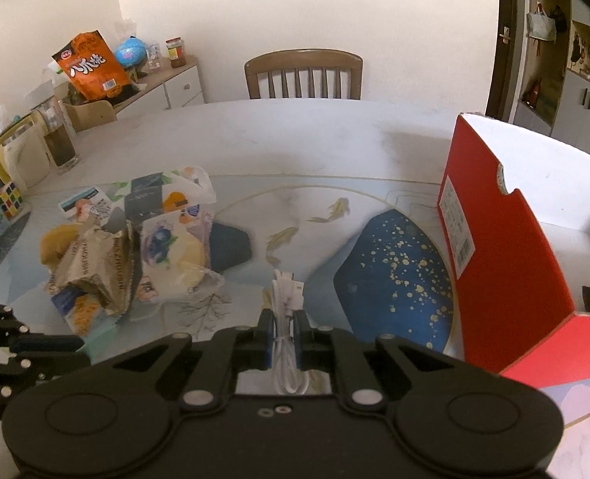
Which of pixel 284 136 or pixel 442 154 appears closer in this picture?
pixel 442 154

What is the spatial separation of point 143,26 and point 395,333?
147.2cm

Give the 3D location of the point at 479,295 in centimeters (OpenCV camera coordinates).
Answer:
(13.0, 3.8, 16.8)

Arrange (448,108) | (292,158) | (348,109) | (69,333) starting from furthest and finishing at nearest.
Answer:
(448,108) > (348,109) > (292,158) > (69,333)

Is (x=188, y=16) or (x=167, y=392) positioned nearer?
(x=167, y=392)

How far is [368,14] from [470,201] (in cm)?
106.6

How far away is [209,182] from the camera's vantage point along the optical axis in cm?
30.9

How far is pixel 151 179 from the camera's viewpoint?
269 millimetres

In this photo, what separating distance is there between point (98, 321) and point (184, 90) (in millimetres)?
1073

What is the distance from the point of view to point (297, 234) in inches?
10.59

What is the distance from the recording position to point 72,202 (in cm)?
31.2

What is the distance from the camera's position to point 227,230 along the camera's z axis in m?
0.28

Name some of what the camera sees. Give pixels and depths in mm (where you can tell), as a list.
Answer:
- orange bag (90, 67): 531 mm
- coiled white USB cable (286, 297)
- wooden chair (304, 60): 952 mm

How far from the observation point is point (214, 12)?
0.87m

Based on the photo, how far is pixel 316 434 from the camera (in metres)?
0.04

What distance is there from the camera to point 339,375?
68 mm

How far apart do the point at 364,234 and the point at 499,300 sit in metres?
0.15

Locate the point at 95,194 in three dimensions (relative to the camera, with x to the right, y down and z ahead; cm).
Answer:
(-28.9, -6.9, 34.0)
